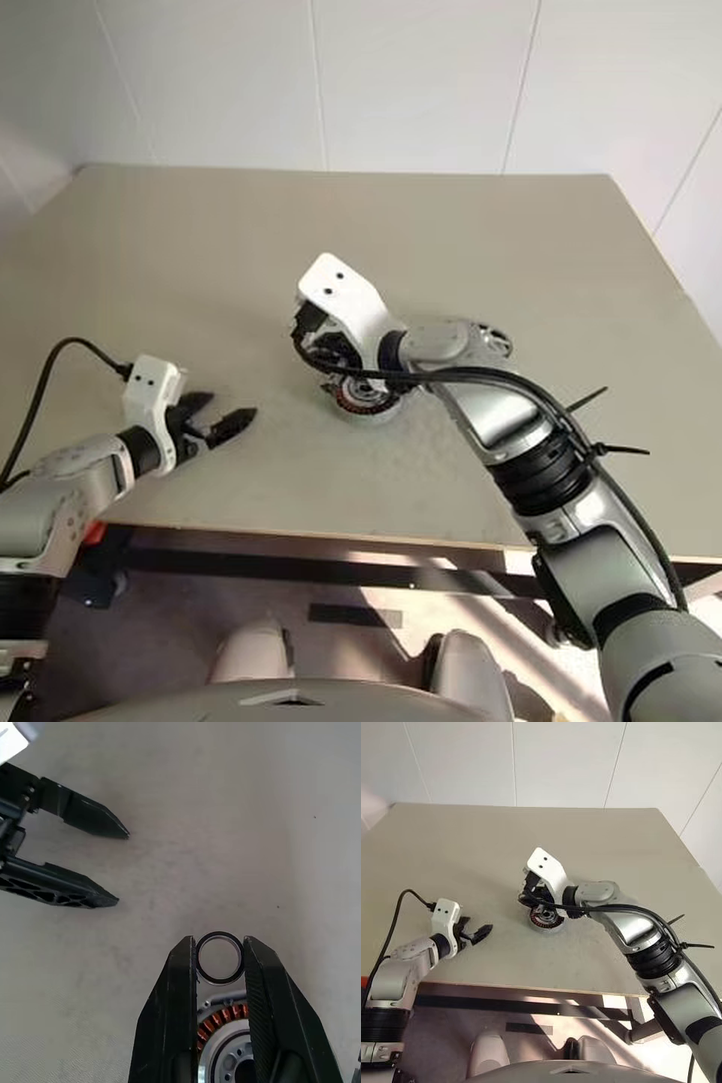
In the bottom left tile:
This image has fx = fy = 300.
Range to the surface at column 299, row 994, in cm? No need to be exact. 7
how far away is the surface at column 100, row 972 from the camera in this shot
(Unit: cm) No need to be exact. 19
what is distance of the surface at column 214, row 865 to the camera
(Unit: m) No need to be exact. 0.25
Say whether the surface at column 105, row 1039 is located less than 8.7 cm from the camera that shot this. No
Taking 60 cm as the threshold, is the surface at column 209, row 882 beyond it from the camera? No
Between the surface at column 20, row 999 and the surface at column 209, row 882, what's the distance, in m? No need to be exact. 0.16
